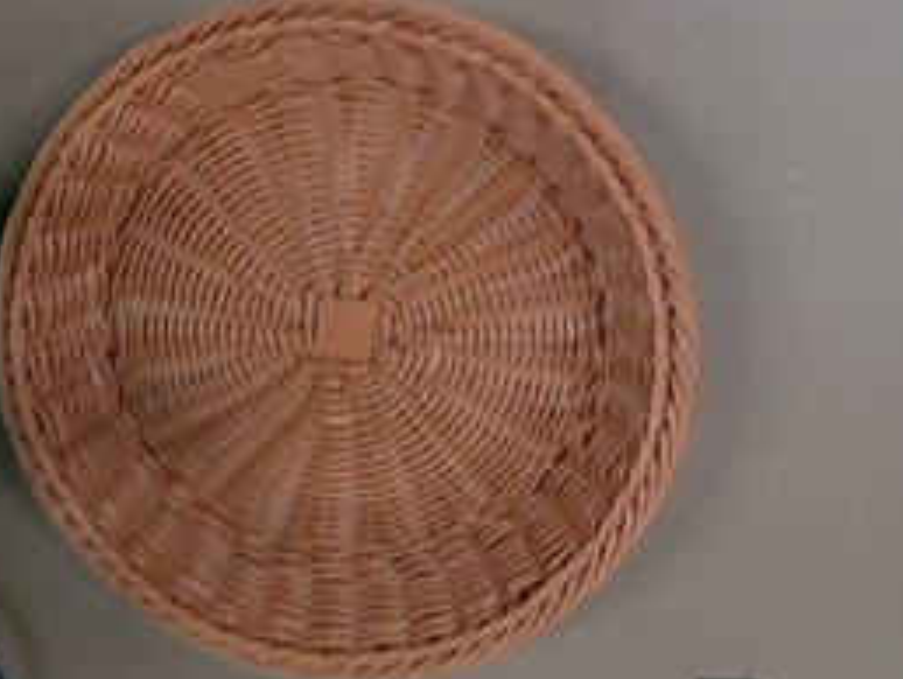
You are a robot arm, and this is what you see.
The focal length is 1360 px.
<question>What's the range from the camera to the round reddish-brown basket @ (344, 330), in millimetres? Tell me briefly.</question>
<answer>The round reddish-brown basket @ (344, 330) is at a depth of 595 millimetres.</answer>
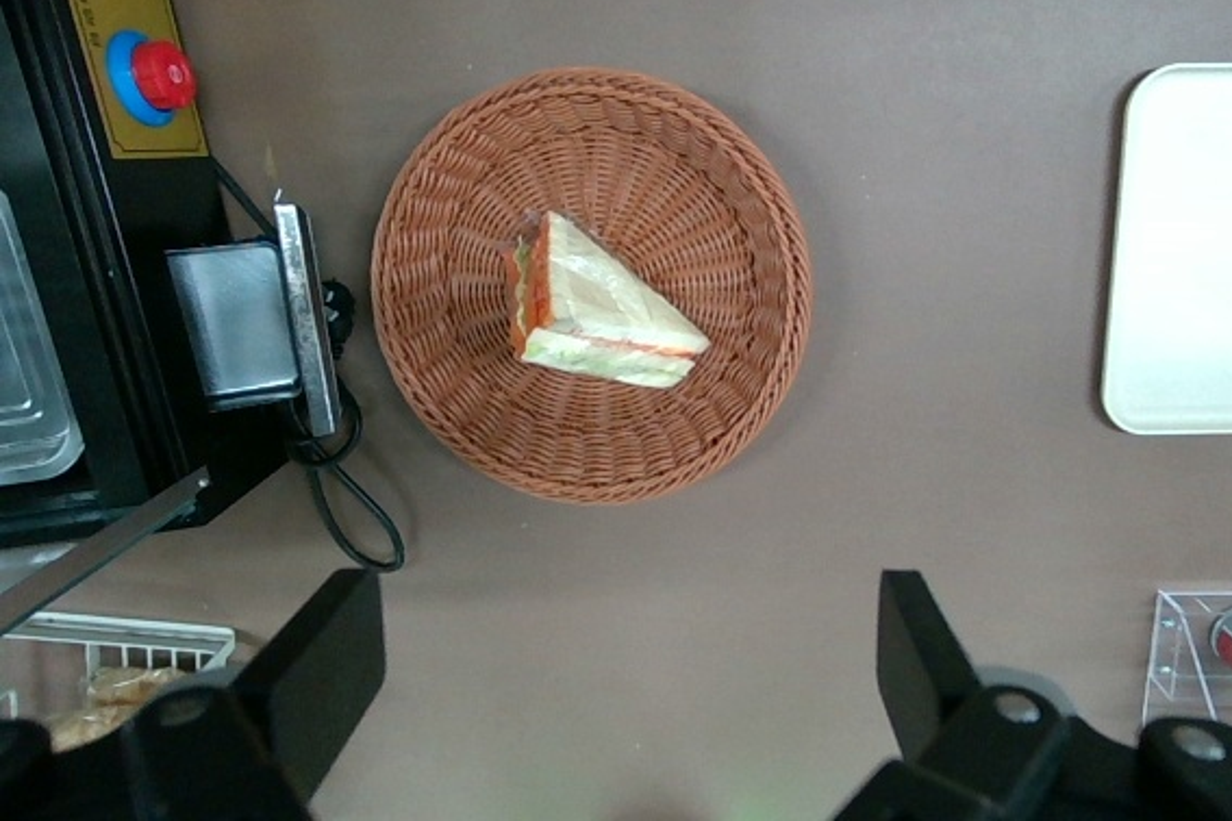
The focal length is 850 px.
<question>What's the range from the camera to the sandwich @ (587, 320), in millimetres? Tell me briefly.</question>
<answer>The sandwich @ (587, 320) is at a depth of 496 millimetres.</answer>
